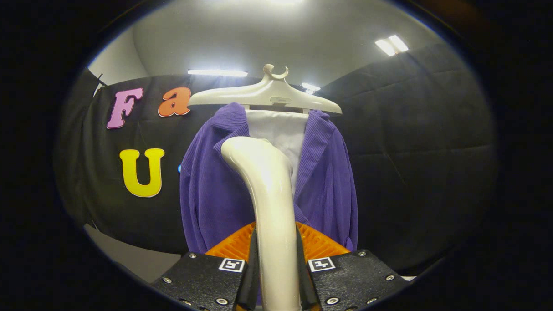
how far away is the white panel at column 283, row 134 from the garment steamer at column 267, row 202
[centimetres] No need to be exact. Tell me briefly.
I'd say 20 centimetres.
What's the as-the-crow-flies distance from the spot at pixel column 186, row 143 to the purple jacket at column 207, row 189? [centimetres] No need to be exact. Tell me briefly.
About 67 centimetres, straight-line.
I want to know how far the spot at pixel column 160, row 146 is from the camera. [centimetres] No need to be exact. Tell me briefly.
About 66 centimetres.
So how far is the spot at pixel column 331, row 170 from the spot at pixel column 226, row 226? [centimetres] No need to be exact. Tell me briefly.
Estimated: 24 centimetres.
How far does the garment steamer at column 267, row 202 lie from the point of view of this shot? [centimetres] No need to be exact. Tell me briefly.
Around 11 centimetres.
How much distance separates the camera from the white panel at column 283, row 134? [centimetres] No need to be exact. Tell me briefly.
30 centimetres, roughly.
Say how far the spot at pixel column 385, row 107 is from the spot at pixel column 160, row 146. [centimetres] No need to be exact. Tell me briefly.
The distance is about 122 centimetres.
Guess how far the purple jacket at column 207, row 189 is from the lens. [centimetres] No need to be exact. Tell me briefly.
Approximately 22 centimetres.
